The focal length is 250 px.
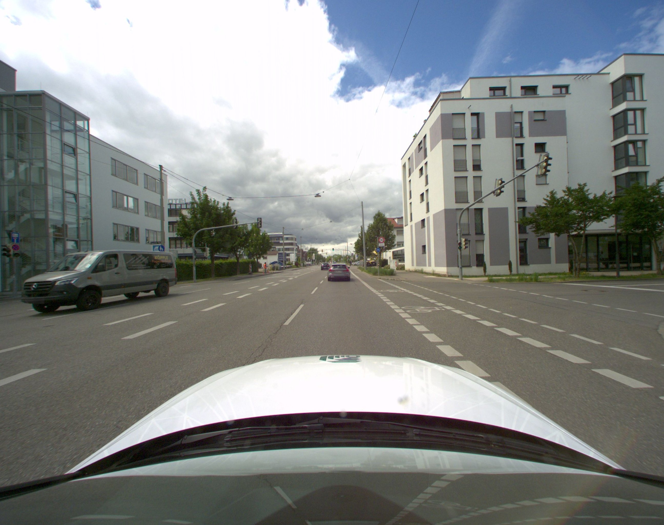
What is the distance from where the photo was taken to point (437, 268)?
2415 cm

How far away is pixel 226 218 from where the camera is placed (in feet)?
95.1

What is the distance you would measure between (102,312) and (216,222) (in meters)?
21.8

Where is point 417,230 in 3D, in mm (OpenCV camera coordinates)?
(9600, -3572, 29641)

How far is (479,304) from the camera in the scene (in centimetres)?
841

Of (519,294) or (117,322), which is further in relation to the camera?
(519,294)

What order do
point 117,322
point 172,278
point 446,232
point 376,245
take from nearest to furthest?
1. point 117,322
2. point 172,278
3. point 446,232
4. point 376,245

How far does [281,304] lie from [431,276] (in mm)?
16298

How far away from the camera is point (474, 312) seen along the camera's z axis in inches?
278

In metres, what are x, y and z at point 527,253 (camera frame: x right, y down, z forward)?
(17.23, -0.71, 22.48)

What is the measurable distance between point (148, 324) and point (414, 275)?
855 inches

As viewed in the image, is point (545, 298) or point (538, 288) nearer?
point (545, 298)

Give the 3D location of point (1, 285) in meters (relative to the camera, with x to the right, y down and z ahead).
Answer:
(-23.82, 1.73, 17.65)

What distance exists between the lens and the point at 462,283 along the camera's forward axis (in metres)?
15.8

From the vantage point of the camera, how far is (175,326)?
5.98 m

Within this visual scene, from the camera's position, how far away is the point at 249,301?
31.9 feet

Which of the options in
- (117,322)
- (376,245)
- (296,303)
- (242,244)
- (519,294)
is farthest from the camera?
(242,244)

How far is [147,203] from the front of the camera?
33.4m

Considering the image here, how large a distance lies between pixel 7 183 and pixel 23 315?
17483mm

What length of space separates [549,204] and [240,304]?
23.2 meters

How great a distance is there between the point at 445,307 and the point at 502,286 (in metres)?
8.06

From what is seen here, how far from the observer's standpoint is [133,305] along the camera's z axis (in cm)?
983

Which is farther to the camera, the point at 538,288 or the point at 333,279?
the point at 333,279
